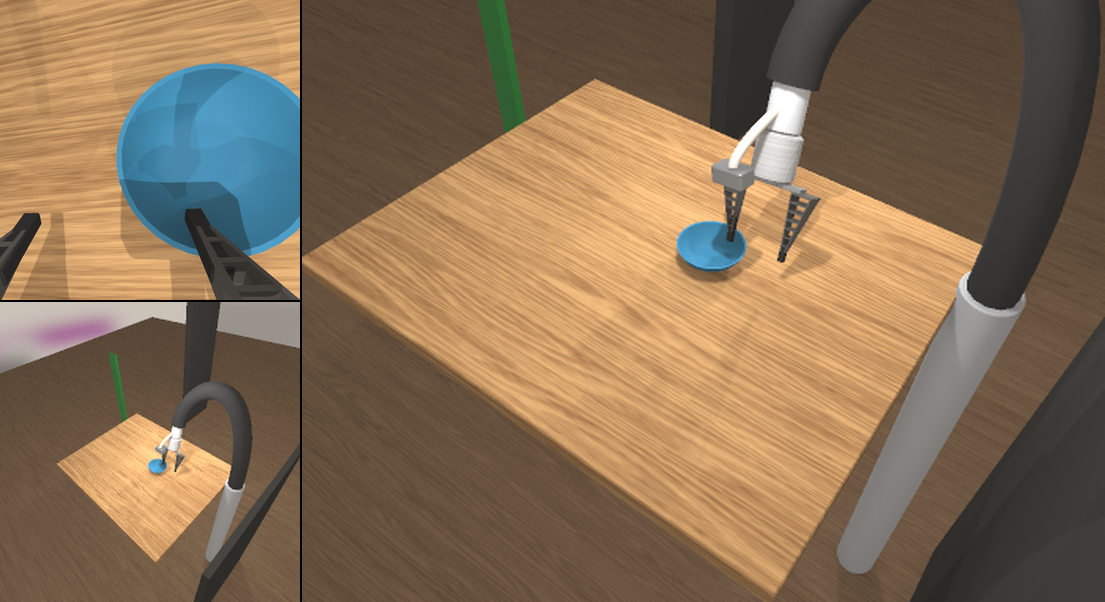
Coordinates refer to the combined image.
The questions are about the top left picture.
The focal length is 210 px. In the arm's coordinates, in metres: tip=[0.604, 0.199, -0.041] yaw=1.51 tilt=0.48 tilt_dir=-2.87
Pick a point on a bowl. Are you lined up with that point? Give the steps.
Bowl: at (220, 157)
Spot straight below the gripper: (121, 207)
Offset right in the picture: about 0.065 m
Offset up in the picture: about 0.032 m
Picture right, in the arm's axes = (cos(yaw), sin(yaw)) = (cos(1.51), sin(1.51)) = (0.061, 0.998)
Picture up, in the arm's axes = (-sin(yaw), cos(yaw)) = (-0.998, 0.061)
Move = offset right * picture right + offset up * picture up = 0.065 * (0.061, 0.998) + 0.032 * (-0.998, 0.061) = (-0.028, 0.067) m
Target = tip + move = (0.604, 0.199) + (-0.028, 0.067) = (0.576, 0.266) m
Length of the move = sqrt((-0.028)^2 + 0.067^2) = 0.073 m
Lined up (within 0.02 m)? 0.073 >= 0.02, so no
